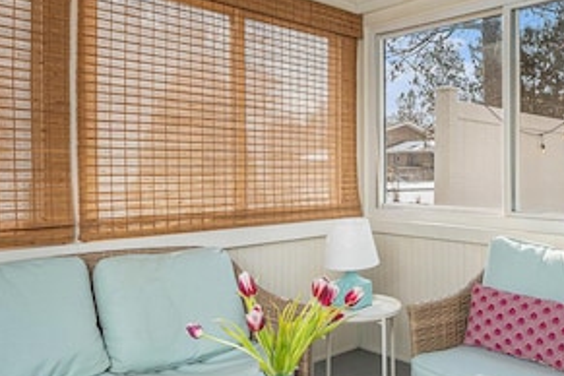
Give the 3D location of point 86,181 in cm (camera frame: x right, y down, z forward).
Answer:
(-88, -4, 271)

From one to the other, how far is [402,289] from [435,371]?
4.40 feet

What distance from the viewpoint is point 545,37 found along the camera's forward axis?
9.37 feet

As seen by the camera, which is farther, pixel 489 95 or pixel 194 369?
pixel 489 95

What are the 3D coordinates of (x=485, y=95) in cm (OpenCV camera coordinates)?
(120, -54, 318)

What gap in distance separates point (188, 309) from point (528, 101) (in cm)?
204

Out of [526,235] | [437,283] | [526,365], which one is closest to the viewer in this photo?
[526,365]

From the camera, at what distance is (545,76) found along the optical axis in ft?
9.40

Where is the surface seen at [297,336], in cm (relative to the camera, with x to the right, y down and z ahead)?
(5, 40, 159)

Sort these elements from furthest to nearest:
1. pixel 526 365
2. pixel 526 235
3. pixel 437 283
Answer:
pixel 437 283 > pixel 526 235 > pixel 526 365

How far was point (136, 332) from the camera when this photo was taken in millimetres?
2469

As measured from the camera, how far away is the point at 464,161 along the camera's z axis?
3.33 meters

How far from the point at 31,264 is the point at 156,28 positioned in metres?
1.26

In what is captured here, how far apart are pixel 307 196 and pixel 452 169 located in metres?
0.93

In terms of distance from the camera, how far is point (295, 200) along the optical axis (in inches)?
140

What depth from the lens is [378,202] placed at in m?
3.85

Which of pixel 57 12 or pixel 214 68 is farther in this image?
pixel 214 68

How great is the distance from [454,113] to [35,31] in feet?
7.53

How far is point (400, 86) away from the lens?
3.72m

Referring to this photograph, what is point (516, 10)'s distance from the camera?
9.73ft

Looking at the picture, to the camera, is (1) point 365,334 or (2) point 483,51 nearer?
(2) point 483,51

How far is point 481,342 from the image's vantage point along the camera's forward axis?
247 cm

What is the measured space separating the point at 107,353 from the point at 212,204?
98cm
